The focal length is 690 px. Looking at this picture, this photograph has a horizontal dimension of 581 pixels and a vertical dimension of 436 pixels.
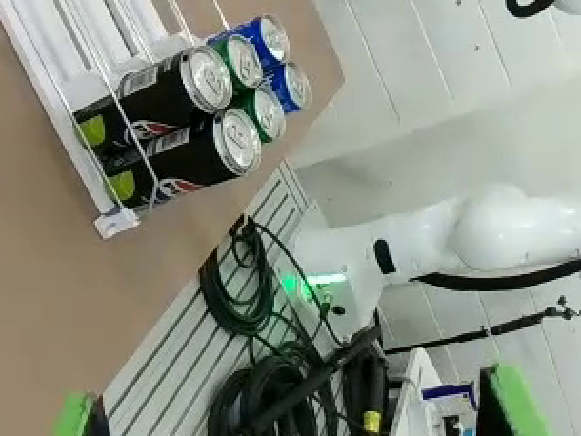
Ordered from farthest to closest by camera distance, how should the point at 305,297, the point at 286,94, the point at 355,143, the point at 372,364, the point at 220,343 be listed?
1. the point at 355,143
2. the point at 372,364
3. the point at 305,297
4. the point at 220,343
5. the point at 286,94

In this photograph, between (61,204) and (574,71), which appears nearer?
(61,204)

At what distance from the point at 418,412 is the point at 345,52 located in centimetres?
126.4

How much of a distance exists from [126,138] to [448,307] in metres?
2.057

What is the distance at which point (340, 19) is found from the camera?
2126 millimetres

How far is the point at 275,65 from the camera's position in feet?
2.167

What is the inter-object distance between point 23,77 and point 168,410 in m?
0.461

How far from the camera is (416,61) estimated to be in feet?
6.923

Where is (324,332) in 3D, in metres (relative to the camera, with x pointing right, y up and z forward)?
(0.058, -0.196, 1.173)

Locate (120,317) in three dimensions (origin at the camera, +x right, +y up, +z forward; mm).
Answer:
(-150, -88, 594)

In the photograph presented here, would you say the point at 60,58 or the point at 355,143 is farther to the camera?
the point at 355,143

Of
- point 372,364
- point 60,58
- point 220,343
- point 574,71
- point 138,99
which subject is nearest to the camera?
point 138,99

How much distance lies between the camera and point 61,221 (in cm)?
56.0

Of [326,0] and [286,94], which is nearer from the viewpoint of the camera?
[286,94]

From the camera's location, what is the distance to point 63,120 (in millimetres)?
572

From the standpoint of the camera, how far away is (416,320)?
2.533 meters

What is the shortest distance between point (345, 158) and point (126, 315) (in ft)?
5.929

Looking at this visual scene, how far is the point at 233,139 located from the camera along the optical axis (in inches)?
21.44

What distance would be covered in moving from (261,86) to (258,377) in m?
0.485

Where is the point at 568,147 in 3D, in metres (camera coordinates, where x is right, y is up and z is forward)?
(0.882, 0.218, 2.062)

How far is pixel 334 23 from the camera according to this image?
2.136m

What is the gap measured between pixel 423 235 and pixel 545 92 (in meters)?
1.168

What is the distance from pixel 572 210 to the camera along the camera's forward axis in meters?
0.953
